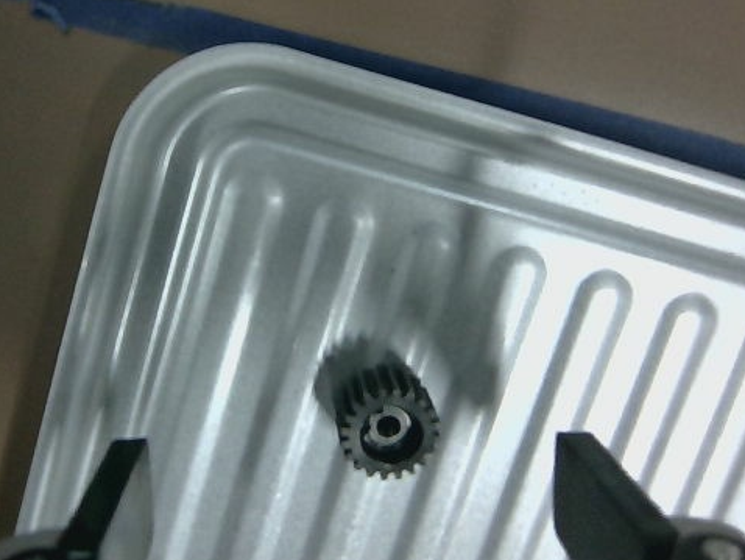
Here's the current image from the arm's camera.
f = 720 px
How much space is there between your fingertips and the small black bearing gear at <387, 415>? 0.7 inches
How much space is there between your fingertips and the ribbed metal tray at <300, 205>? 2.3 inches
